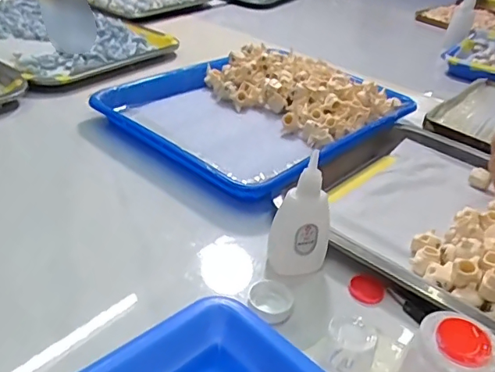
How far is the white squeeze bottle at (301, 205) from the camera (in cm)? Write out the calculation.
Edges: (314, 149), (301, 274)
True span ~ 9.1 cm
Span in pixels = sqrt((314 - 301)**2 + (274 - 149)**2) = 126 px
Focal length ~ 500 px
Distance = focal length * true span / span in pixels = 500 * 9.1 / 126 = 36.1 cm
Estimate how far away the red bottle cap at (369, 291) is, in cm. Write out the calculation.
Edges: (348, 289), (385, 289)
True span ~ 2.7 cm
Span in pixels = 385 - 348 = 37 px
Distance = focal length * true span / span in pixels = 500 * 2.7 / 37 = 36.5 cm
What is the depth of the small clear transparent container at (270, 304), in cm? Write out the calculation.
Edges: (247, 302), (294, 302)
True span ~ 3.2 cm
Span in pixels = 294 - 247 = 47 px
Distance = focal length * true span / span in pixels = 500 * 3.2 / 47 = 34.0 cm
